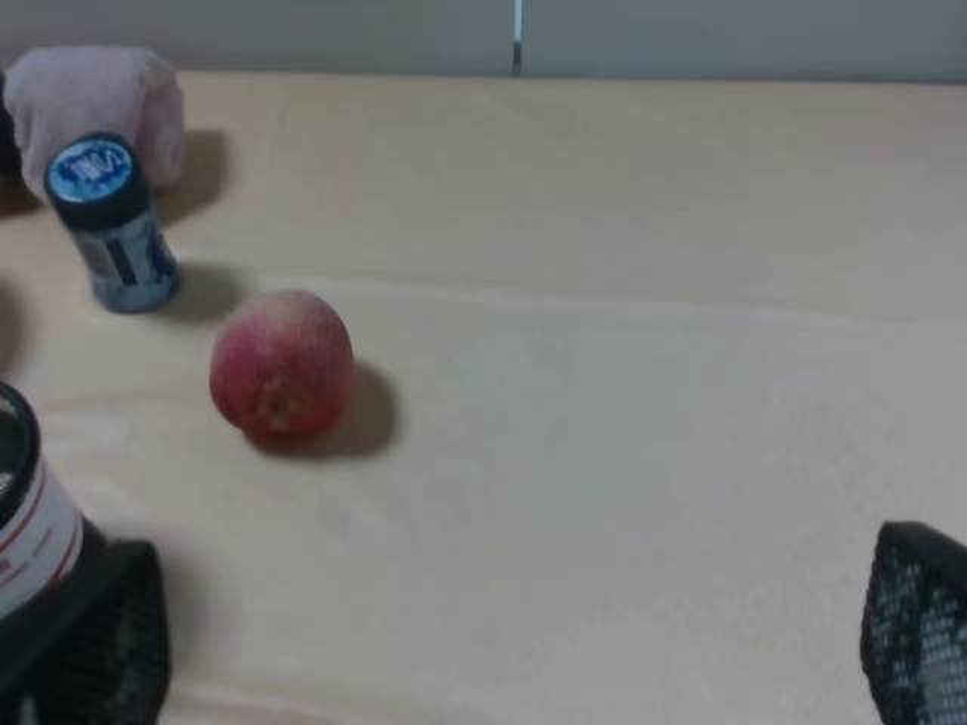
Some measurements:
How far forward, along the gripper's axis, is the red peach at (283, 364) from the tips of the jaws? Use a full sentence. The red peach at (283, 364) lies ahead of the gripper tips, along the gripper axis, by 284mm.
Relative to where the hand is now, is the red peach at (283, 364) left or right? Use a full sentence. To bring the tool in line with the red peach at (283, 364), nudge it left.
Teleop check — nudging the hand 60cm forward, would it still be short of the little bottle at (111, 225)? no
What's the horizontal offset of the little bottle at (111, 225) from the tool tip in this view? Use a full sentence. Relative to the jaws, the side-to-side position of the little bottle at (111, 225) is 190mm to the left.
